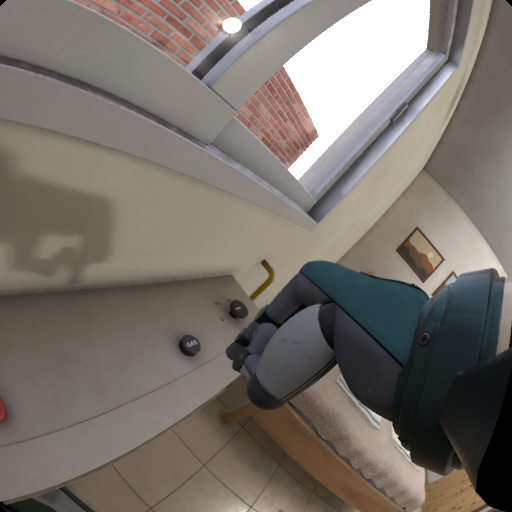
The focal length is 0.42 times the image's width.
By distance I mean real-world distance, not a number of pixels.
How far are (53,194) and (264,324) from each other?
0.184 meters

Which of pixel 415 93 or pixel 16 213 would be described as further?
pixel 415 93

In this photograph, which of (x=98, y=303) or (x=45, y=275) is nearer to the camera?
(x=45, y=275)

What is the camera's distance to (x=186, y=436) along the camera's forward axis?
0.738 m

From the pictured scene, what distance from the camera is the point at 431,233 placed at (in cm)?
202.1

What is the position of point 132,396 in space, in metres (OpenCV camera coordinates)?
(-0.120, 0.137, 0.155)

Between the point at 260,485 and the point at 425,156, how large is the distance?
8.879ft

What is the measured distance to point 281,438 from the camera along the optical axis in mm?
791

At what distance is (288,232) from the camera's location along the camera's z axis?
523mm

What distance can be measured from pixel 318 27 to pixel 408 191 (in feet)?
9.188

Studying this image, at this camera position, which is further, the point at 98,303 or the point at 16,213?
the point at 98,303

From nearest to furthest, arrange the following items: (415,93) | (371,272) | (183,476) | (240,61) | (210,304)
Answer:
(240,61)
(210,304)
(415,93)
(183,476)
(371,272)

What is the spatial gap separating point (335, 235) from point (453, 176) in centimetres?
199.4

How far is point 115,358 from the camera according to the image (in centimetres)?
17.2

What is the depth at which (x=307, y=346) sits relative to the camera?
0.076 m

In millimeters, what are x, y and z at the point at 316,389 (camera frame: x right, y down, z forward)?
(266, 587, 798)

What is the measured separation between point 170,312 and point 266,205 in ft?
0.717

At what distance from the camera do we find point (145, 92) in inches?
4.32

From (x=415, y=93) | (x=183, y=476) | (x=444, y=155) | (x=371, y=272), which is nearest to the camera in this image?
(x=415, y=93)

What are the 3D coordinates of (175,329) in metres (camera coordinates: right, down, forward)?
(-0.107, 0.098, 0.262)

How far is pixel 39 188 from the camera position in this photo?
0.094 meters

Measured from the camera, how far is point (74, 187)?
11.9 cm

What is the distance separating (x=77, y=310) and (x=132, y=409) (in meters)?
0.119
